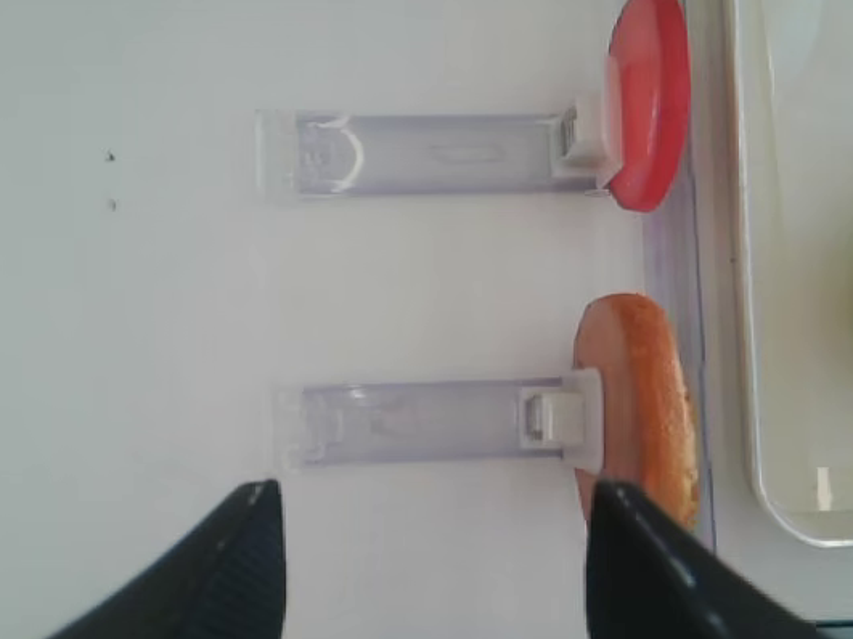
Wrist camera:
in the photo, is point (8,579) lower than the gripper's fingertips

yes

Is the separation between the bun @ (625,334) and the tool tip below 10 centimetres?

no

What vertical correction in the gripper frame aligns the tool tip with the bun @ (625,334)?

down by 2.5 centimetres

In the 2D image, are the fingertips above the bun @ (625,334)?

no

